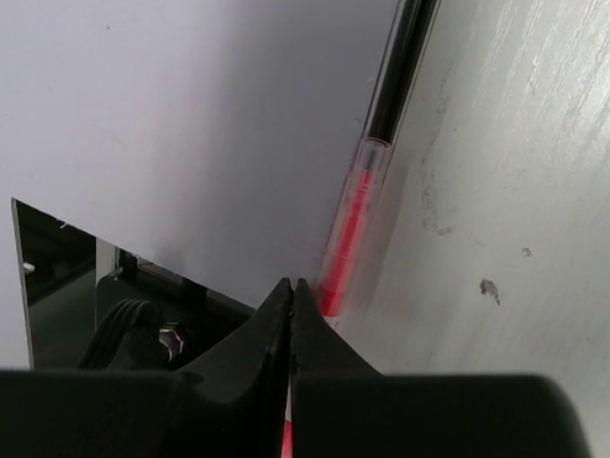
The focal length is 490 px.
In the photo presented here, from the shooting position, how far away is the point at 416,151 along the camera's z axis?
12.3 cm

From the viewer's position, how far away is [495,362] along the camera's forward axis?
0.446 feet

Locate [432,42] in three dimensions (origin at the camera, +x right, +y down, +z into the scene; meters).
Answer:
(0.030, -0.043, 0.112)

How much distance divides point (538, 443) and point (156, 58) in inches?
5.52

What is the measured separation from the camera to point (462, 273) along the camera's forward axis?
13.0 centimetres

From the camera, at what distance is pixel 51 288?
0.203m

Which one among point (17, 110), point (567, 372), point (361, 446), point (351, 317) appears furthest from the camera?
point (17, 110)

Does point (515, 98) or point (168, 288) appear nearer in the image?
point (515, 98)

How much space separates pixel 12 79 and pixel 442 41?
0.143 meters

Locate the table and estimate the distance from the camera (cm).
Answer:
(561, 179), 11.2 cm

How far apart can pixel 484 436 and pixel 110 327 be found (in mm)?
180

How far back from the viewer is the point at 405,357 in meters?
0.147

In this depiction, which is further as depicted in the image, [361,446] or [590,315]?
[590,315]

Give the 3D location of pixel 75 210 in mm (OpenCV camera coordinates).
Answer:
(-84, -7, 178)

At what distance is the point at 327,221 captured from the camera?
0.455ft

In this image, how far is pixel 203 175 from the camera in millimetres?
150

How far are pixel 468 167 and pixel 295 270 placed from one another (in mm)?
60

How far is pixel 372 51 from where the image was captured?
0.384 ft
